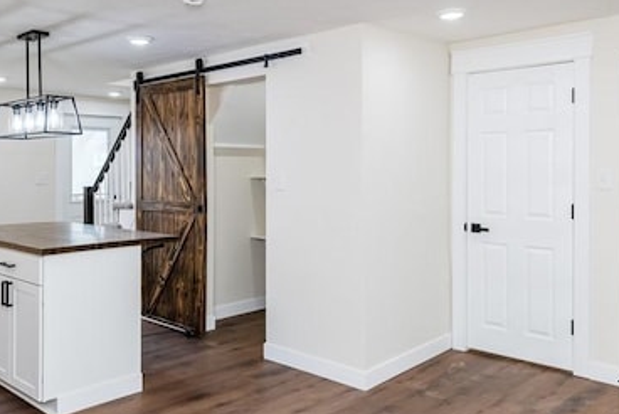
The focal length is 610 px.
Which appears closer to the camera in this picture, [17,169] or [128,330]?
[128,330]

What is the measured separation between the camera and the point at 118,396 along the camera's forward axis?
11.3ft

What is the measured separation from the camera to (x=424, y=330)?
4.36m

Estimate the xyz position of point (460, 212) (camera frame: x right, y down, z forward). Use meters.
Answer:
(1.06, 0.04, 4.53)

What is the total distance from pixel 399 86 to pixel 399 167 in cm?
53

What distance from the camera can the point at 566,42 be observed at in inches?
156

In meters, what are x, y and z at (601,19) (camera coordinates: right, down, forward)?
(1.71, -1.11, 3.81)

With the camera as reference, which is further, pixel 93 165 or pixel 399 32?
pixel 93 165

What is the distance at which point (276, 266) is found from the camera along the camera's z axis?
13.9 feet

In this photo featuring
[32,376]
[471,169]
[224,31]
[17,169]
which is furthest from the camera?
[17,169]

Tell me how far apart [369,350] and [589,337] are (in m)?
1.37

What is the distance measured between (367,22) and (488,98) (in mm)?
1151

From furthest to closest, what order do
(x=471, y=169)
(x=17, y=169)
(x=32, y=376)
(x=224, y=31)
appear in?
(x=17, y=169) → (x=471, y=169) → (x=224, y=31) → (x=32, y=376)

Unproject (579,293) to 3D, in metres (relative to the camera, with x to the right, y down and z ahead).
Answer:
(1.66, 0.53, 4.05)

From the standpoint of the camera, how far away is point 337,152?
388 centimetres

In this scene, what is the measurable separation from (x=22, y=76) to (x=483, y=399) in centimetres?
468

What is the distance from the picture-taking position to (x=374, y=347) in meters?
3.88

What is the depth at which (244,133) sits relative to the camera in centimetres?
553

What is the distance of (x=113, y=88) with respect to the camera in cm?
645

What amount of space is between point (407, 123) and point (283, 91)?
858mm

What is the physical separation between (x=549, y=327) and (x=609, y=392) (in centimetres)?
54

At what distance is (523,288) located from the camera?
4311 mm

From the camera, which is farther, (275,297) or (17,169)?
(17,169)
